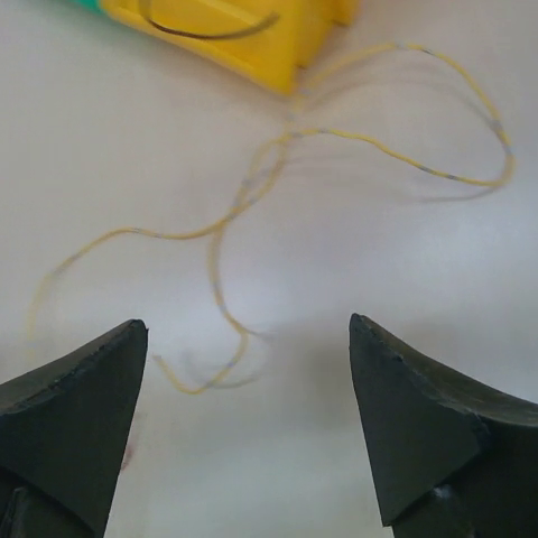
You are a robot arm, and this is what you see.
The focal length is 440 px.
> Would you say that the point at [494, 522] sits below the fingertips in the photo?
yes
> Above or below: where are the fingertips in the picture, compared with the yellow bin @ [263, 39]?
below
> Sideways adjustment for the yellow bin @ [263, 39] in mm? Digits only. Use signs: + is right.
+7
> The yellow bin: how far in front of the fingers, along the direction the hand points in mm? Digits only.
120
